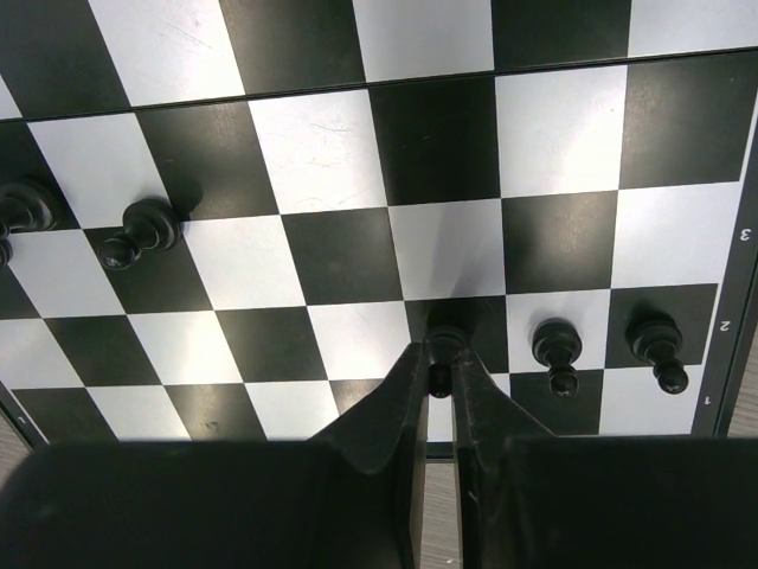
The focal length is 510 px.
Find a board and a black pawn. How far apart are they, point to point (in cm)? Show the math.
Board: pixel (498, 160), depth ≈ 13.5 cm
Black pawn: pixel (153, 231), depth ≈ 14.3 cm
Offset across the image ≈ 9.8 cm
Depth offset = 14.3 − 13.5 = 0.8 cm
Total distance = √(offset across the image² + depth offset²) = √(9.8² + 0.8²) = 9.8 cm
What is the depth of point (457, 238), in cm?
14.8
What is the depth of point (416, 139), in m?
0.133
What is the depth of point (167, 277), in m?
0.161
